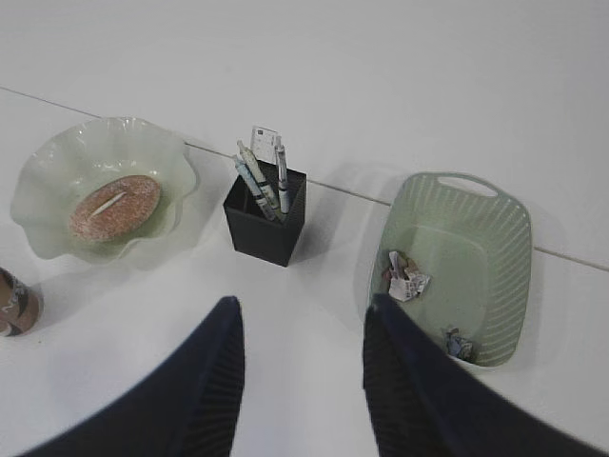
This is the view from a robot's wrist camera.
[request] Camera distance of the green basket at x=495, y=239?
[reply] 56.9 centimeters.
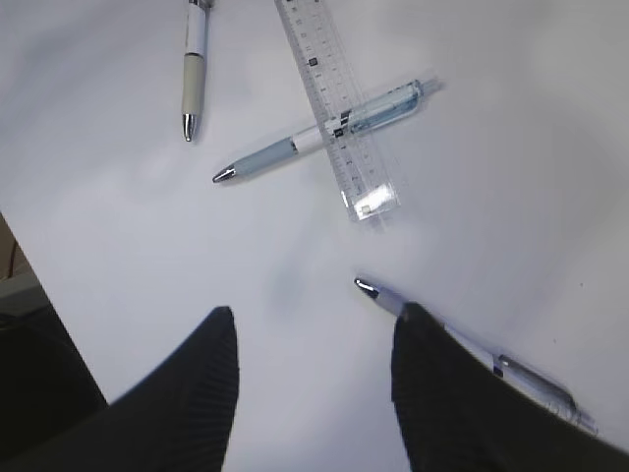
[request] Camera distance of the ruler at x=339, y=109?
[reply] 29.6 centimeters.
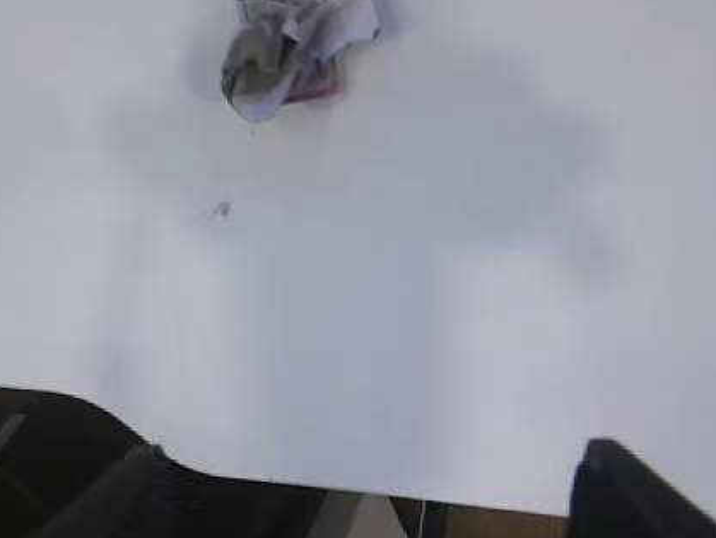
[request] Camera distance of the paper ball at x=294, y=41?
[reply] 26.5 centimeters.
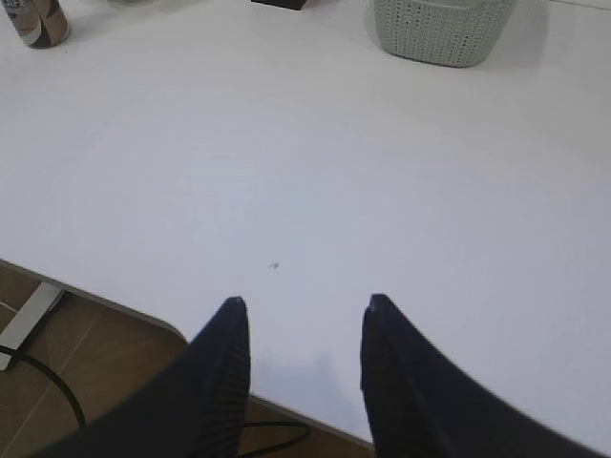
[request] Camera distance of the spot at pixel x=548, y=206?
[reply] 40.9 centimeters.
